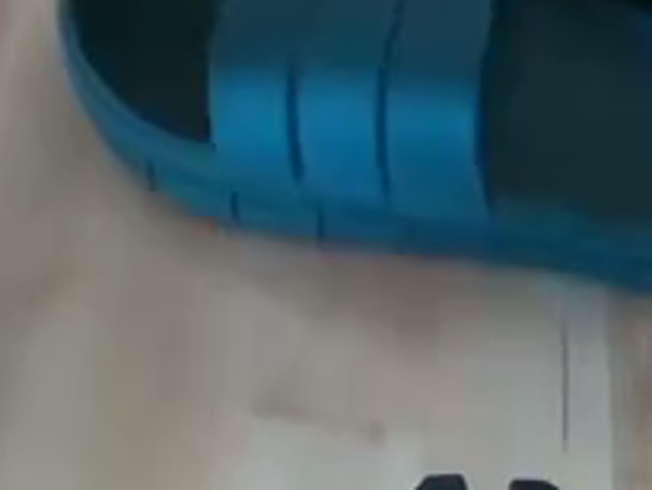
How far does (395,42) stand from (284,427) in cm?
9.2

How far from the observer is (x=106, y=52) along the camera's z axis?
0.268 metres

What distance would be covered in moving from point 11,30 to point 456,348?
6.28 inches

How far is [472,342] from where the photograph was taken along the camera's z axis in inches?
9.98

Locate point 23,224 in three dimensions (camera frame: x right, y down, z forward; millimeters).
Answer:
(-76, -5, 269)

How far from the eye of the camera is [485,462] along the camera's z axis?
23.5 cm

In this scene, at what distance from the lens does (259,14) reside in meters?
0.249

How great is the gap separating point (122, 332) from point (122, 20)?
0.082 metres

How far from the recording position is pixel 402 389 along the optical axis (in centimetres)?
24.5

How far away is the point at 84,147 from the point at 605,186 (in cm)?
13.8

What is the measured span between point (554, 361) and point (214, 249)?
0.090 metres

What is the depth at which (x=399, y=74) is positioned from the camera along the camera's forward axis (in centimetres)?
23.8

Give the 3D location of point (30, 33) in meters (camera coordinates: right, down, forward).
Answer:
(-0.084, -0.060, 0.308)

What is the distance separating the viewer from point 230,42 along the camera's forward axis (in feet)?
0.811

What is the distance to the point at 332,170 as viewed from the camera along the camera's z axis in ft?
0.804

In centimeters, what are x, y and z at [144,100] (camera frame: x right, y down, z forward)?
(-4.4, -3.5, 26.0)

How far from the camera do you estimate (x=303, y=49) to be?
24.3 centimetres
